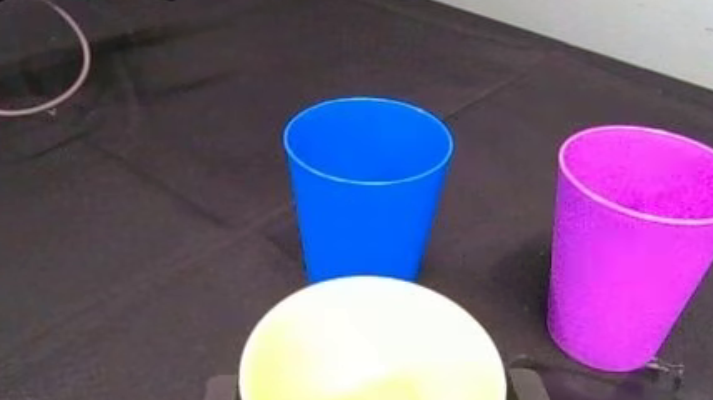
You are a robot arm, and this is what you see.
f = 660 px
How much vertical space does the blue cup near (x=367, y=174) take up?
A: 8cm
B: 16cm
A

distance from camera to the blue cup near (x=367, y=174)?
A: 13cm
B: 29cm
B

